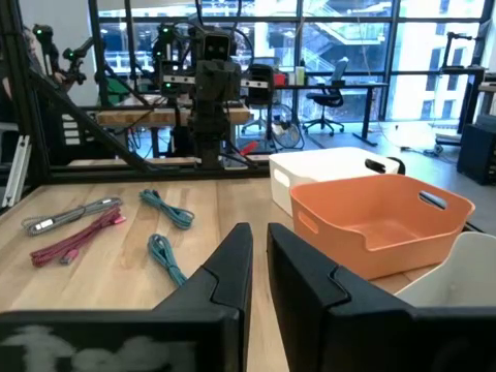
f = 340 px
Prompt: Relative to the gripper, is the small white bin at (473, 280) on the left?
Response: no

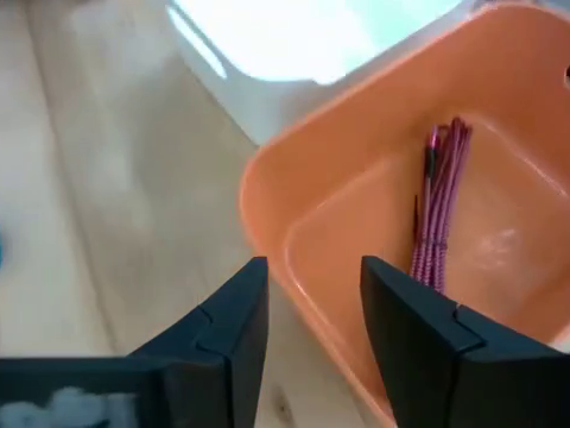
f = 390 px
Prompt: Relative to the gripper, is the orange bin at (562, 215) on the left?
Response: no

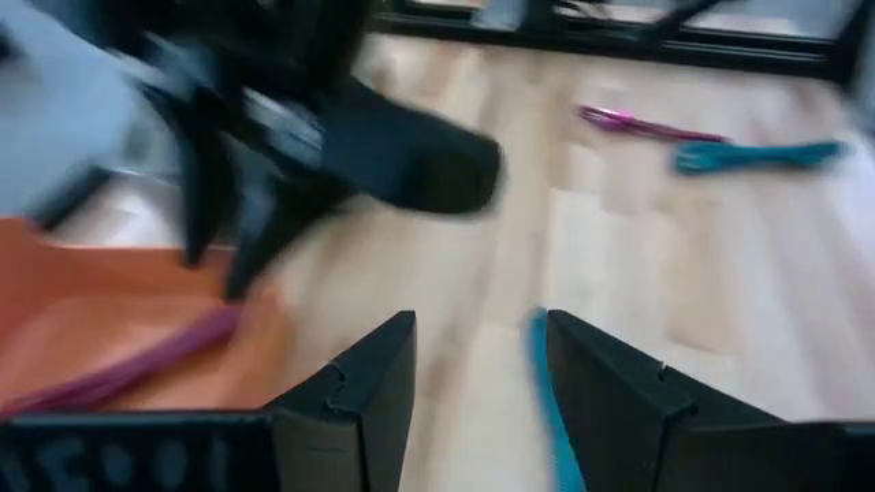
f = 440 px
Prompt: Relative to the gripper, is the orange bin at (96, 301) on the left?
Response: yes

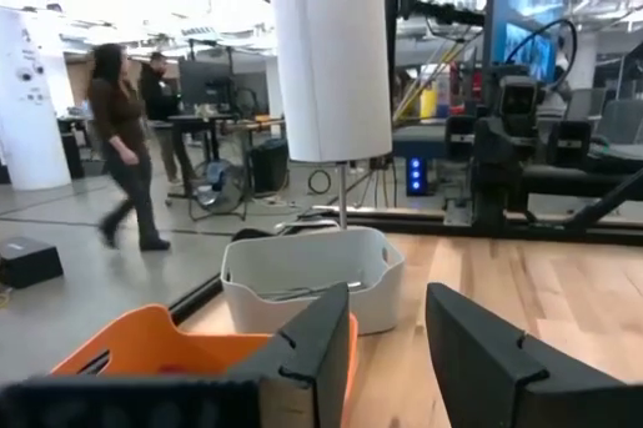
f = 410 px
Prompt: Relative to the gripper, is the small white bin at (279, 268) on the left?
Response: yes

